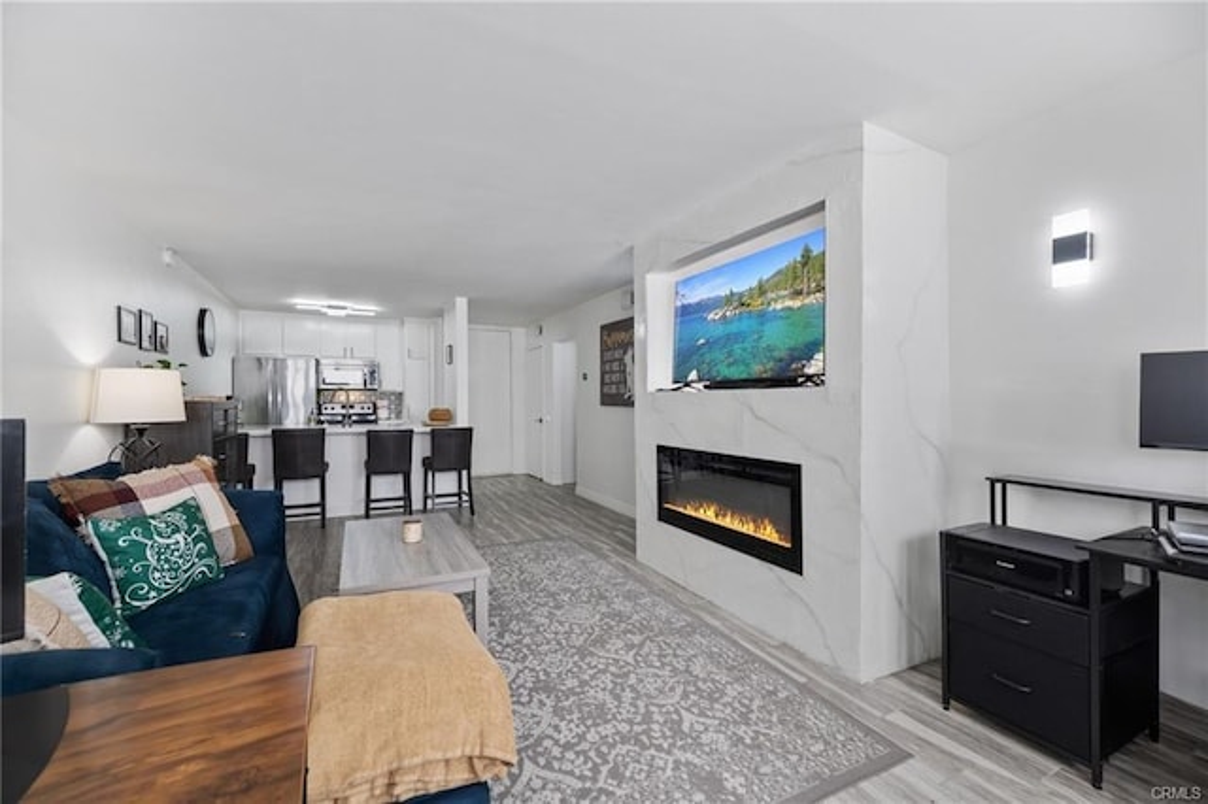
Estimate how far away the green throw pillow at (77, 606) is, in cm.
142.6
